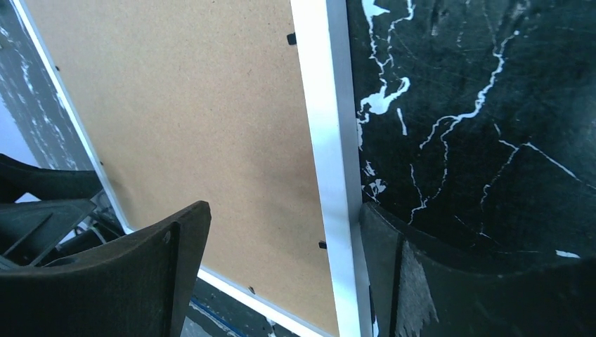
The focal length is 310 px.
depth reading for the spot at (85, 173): 36.2 cm.
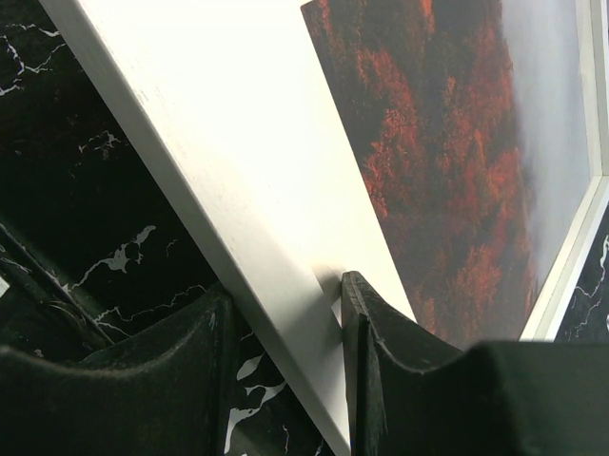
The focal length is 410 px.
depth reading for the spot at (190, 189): 10.5 cm.
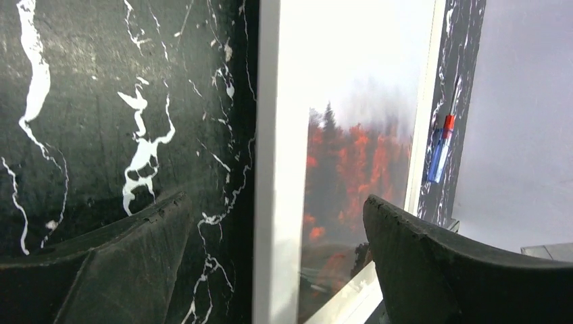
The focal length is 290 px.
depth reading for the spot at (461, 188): 73.1 cm.
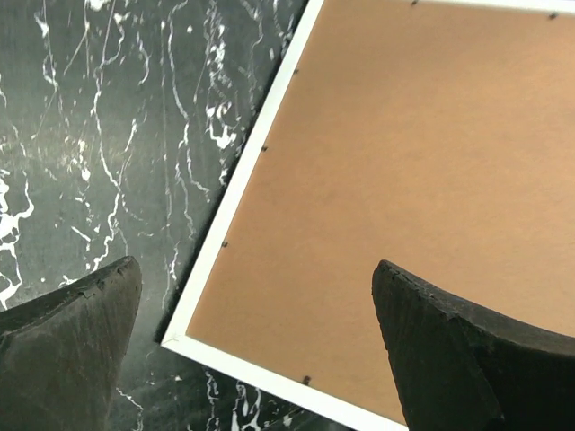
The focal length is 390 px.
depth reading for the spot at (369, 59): 40.5 cm.
